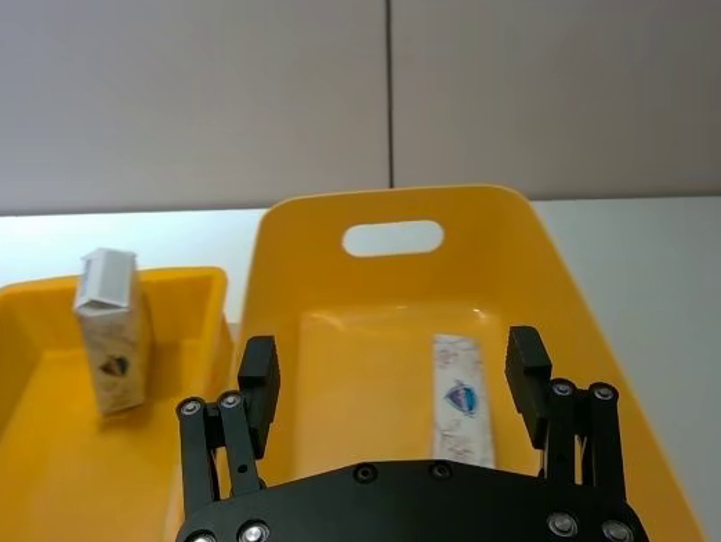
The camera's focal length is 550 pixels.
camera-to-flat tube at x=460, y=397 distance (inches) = 12.7
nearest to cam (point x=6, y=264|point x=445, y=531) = point x=445, y=531
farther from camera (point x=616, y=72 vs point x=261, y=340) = point x=616, y=72
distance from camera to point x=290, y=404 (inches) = 15.7
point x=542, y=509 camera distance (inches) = 4.4
